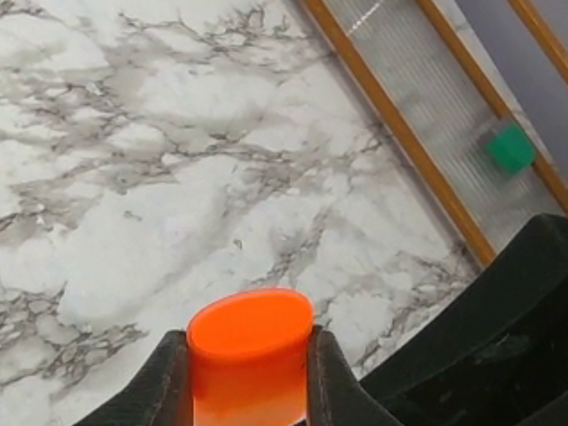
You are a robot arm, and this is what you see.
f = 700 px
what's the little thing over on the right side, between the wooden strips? a green block
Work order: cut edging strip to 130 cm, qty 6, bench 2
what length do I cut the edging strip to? Cut the edging strip to 130 cm.
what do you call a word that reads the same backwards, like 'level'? a palindrome
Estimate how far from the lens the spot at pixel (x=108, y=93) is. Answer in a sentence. The camera is 51.6 centimetres from the spot at pixel (x=108, y=93).
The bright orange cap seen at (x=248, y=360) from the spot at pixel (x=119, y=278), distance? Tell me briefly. Somewhere around 32.7 centimetres.
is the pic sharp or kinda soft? It's a bit soft and low-res, but the main shapes are still easy to make out.
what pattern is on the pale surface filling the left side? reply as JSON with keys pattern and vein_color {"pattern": "marble veining", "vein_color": "grey"}
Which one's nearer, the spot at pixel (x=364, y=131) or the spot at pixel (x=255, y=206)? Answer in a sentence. The spot at pixel (x=255, y=206) is closest.
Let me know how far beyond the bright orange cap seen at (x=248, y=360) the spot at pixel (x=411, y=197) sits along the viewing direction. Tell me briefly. 50.3 centimetres, approximately.
